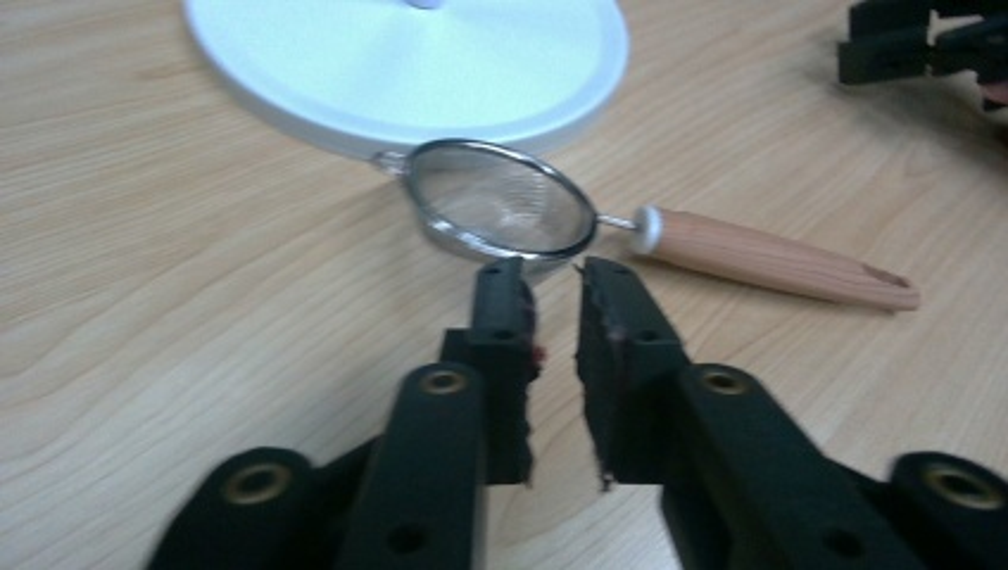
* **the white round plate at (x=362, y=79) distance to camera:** 0.220 metres
